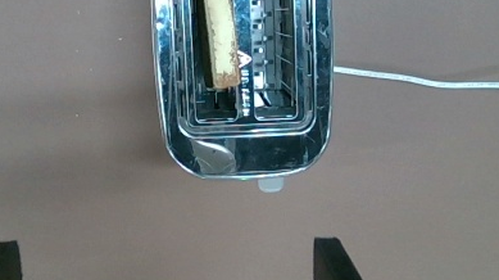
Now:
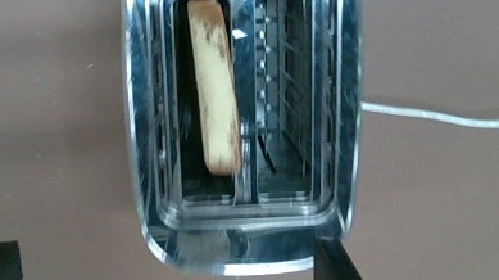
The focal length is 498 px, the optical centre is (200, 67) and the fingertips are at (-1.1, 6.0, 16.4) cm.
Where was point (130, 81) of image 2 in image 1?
[157, 23]
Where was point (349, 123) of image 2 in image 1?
[324, 55]
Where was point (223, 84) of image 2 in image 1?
[225, 15]
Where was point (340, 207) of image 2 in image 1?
[320, 121]
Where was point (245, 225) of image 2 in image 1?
[245, 135]
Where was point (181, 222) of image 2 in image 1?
[196, 134]
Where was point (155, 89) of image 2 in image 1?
[176, 30]
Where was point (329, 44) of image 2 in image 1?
out of view
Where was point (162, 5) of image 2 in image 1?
out of view
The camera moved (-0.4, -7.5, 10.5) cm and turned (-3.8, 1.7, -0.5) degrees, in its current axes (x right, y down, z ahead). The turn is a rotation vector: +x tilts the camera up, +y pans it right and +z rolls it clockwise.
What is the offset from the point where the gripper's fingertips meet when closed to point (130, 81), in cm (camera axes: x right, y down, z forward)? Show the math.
Match in image 1: (157, 23)
Lens distortion: small
Corrected for the turn = (157, 23) rotated by (3.8, -1.7, 0.5) degrees = (142, -11)
Disparity in y = -11 - 81 = -92 px
Pixels from centre = -11 - 67 = -78 px
Depth = (focal length · move down - pixels from centre · move ahead) / disparity = (498 · (-7.5) - (-78) · 10.5) / (-92) = (-3735 - (-819)) / (-92) = -2916 / (-92) = 31.7 cm
Right of the camera = (x - centre x) · depth / focal length = (130 - 200) · 31.7 / 498 = -4.5 cm
Down from the camera = (y - centre y) · depth / focal length = (81 - 67) · 31.7 / 498 = 0.9 cm
Offset = (right, down, depth) - fingertips = (-4.5, 0.9, 31.7) - (-1.1, 6.0, 16.4) = (-3.4, -5.1, 15.3) cm
Would closing now pinch that exact spot? no
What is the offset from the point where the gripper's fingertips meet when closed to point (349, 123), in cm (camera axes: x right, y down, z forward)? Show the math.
Match in image 1: (324, 55)
Lens distortion: small
Corrected for the turn = (324, 55) rotated by (3.8, -1.7, 0.5) degrees = (309, 23)
Disparity in y = 23 - 123 = -100 px
Pixels from centre = 23 - 67 = -44 px
Depth = (focal length · move down - pixels from centre · move ahead) / disparity = (498 · (-7.5) - (-44) · 10.5) / (-100) = (-3735 - (-462)) / (-100) = -3273 / (-100) = 32.7 cm
Right of the camera = (x - centre x) · depth / focal length = (349 - 200) · 32.7 / 498 = 9.8 cm
Down from the camera = (y - centre y) · depth / focal length = (123 - 67) · 32.7 / 498 = 3.7 cm
Offset = (right, down, depth) - fingertips = (9.8, 3.7, 32.7) - (-1.1, 6.0, 16.4) = (10.9, -2.3, 16.3) cm
Would closing now pinch that exact spot? no
